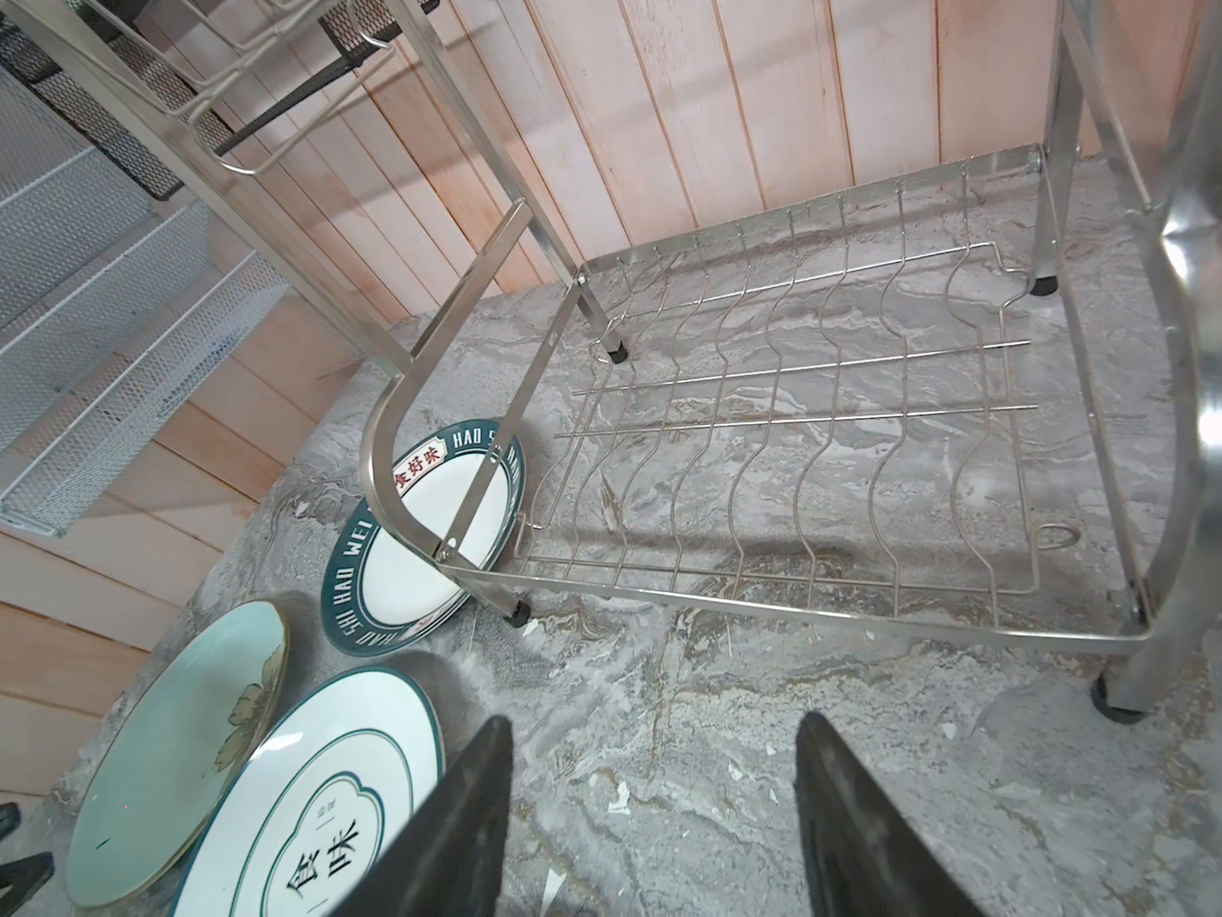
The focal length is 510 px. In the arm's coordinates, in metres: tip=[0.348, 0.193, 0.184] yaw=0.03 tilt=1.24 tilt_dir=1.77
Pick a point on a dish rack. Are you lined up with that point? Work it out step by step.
Dish rack: at (745, 485)
Where the gripper would land if it went straight down: (841, 860)
Error right in the image ≈ -0.019 m
Error up in the image ≈ 0.184 m
Image right, in the arm's axes = (cos(yaw), sin(yaw)) = (cos(0.03), sin(0.03)) = (1.000, 0.030)
Image up, in the arm's axes = (-sin(yaw), cos(yaw)) = (-0.030, 1.000)
Move = error right · image right + error up · image up = -0.019 · (1.000, 0.030) + 0.184 · (-0.030, 1.000) = (-0.025, 0.183) m
Target = tip + move = (0.348, 0.193) + (-0.025, 0.183) = (0.323, 0.376) m
Length of the move = √((-0.025)² + 0.183²) = 0.185 m
Lined up (within 0.02 m)? 0.185 ≥ 0.02, so no
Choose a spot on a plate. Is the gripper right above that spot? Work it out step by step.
Plate: at (384, 597)
Where the gripper would land if it went straight down: (841, 860)
Error right in the image ≈ -0.325 m
Error up in the image ≈ 0.172 m
Image right, in the arm's axes = (cos(yaw), sin(yaw)) = (cos(0.03), sin(0.03)) = (1.000, 0.030)
Image up, in the arm's axes = (-sin(yaw), cos(yaw)) = (-0.030, 1.000)
Move = error right · image right + error up · image up = -0.325 · (1.000, 0.030) + 0.172 · (-0.030, 1.000) = (-0.330, 0.162) m
Target = tip + move = (0.348, 0.193) + (-0.330, 0.162) = (0.018, 0.355) m
Length of the move = √((-0.330)² + 0.162²) = 0.368 m
Lined up (within 0.02 m)? 0.368 ≥ 0.02, so no
